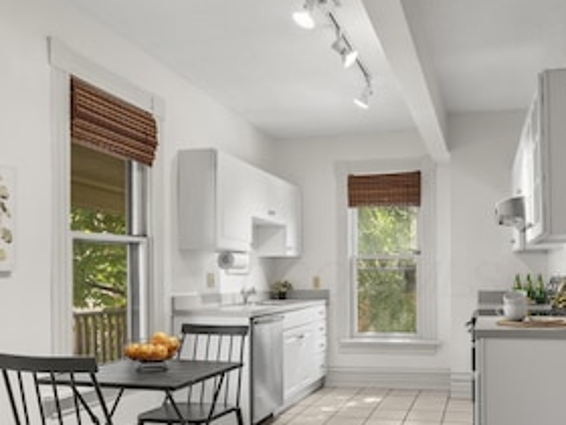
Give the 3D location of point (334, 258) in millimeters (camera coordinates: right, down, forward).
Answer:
(582, 509, 6072)

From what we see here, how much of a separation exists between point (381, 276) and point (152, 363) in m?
3.43

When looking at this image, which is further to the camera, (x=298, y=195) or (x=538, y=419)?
(x=298, y=195)

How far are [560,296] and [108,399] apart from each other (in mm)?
2762

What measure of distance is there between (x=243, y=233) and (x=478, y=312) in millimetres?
2144

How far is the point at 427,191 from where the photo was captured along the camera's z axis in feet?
19.1

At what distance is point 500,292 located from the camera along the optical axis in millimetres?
5212

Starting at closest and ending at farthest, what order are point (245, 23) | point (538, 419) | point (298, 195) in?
point (538, 419) → point (245, 23) → point (298, 195)

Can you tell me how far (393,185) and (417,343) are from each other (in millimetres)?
1674

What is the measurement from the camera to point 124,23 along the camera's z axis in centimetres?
381

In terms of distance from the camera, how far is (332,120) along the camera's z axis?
572 centimetres

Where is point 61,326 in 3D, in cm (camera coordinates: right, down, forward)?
(-121, 66, 331)

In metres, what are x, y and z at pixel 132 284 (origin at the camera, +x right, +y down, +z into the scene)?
(-1.03, 0.53, 4.15)

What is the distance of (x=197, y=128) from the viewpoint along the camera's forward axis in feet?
16.1

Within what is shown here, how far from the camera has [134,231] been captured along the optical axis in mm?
4191

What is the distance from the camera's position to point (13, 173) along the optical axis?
309cm

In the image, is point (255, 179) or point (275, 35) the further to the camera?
point (255, 179)

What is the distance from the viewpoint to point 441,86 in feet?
15.6

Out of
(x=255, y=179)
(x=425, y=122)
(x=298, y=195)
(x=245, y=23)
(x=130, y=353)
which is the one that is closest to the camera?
(x=130, y=353)

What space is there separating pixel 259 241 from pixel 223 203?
1.34m

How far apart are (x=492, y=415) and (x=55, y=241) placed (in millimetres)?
2506

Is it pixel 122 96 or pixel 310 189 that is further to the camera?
pixel 310 189

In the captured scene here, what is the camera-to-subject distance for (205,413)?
10.2ft
